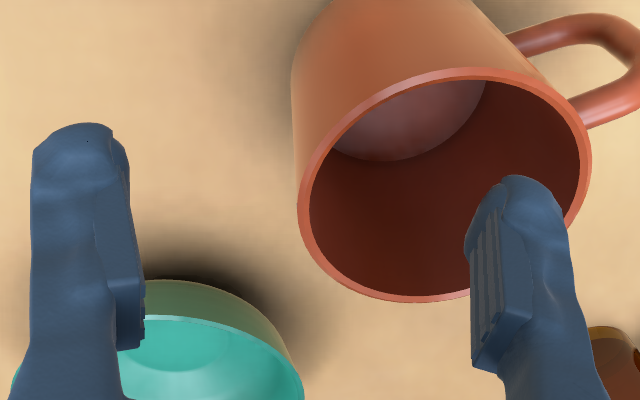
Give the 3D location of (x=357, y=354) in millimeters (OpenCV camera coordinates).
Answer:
(23, 95, 352)

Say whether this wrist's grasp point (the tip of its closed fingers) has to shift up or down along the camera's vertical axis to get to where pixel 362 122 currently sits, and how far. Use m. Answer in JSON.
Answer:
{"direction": "up", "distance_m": 0.031}

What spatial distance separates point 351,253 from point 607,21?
11.6 cm

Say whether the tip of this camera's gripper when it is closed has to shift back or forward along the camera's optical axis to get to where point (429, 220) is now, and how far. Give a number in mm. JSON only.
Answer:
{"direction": "forward", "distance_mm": 101}

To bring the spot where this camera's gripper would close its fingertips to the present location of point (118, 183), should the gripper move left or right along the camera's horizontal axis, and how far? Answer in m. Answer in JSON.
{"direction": "left", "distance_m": 0.033}

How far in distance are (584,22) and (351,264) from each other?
116 millimetres

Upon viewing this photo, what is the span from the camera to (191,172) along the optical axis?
0.848ft

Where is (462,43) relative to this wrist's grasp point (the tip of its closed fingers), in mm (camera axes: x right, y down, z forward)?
(41, -41, 34)

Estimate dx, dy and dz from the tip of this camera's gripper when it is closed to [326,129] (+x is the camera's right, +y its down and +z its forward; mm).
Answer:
(4, -17, 31)

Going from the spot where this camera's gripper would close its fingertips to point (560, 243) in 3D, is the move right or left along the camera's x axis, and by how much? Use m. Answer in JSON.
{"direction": "right", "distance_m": 0.049}

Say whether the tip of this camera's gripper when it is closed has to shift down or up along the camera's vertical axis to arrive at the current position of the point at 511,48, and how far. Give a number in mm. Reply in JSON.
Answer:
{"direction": "up", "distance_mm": 42}

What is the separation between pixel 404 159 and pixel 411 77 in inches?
4.48

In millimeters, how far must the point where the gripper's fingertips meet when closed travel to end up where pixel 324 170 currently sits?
104

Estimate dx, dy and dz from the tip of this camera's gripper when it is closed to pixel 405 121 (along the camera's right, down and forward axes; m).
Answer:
(0.039, -0.032, 0.122)

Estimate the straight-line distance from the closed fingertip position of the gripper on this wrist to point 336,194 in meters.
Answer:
0.099

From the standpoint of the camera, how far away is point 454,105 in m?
0.242

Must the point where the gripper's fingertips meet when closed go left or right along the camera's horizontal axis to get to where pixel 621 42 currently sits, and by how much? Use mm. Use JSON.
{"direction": "right", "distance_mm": 98}

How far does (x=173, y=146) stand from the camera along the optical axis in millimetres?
249

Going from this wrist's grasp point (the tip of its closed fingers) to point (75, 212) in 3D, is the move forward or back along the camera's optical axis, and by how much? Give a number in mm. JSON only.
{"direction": "back", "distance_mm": 31}

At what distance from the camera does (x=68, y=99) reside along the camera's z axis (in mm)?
231
